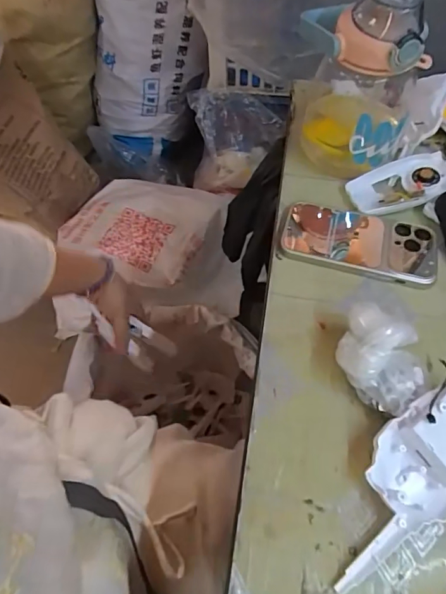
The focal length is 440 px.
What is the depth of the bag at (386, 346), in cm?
34.2
